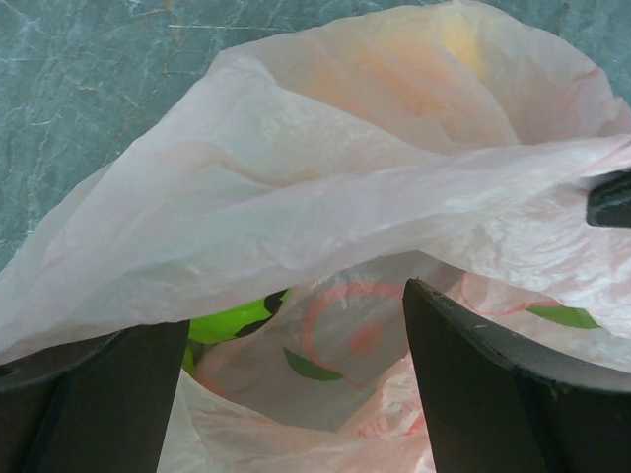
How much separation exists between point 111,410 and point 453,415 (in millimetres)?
78

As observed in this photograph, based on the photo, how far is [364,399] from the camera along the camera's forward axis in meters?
0.235

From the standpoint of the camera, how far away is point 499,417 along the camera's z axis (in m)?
0.080

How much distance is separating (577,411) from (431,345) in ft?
0.204

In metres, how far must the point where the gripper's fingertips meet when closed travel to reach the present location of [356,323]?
0.102

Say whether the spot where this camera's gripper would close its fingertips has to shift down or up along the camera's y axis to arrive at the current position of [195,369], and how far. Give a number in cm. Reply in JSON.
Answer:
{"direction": "down", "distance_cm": 5.7}

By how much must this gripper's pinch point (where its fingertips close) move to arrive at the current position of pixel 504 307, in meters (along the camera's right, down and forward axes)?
(0.101, 0.017, 0.068)

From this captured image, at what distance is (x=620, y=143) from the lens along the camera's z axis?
0.099m

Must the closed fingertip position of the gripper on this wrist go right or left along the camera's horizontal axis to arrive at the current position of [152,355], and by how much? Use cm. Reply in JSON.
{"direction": "left", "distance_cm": 3.6}

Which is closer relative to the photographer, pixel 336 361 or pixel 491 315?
pixel 491 315

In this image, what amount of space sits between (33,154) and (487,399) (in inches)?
10.20

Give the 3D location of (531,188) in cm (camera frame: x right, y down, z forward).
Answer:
(5.2, -1.1, 10.3)

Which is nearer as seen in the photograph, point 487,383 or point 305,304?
point 487,383

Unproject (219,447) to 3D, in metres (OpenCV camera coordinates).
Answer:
(-0.035, 0.076, 0.152)

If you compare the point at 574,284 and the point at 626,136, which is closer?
the point at 626,136

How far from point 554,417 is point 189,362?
21.0cm

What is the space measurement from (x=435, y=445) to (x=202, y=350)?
0.157 metres

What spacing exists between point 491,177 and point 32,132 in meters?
0.248

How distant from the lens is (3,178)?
235 millimetres

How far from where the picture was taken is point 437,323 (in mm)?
116

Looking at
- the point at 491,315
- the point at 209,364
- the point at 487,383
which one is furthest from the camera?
the point at 209,364

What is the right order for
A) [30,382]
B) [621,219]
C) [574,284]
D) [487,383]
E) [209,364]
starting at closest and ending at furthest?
[30,382] → [487,383] → [621,219] → [574,284] → [209,364]

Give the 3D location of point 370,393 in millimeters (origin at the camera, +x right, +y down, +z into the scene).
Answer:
(30, 87, 236)

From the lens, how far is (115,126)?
0.240 meters

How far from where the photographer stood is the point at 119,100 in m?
0.240

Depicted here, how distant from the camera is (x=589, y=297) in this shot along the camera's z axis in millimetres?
139

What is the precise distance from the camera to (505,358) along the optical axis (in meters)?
0.083
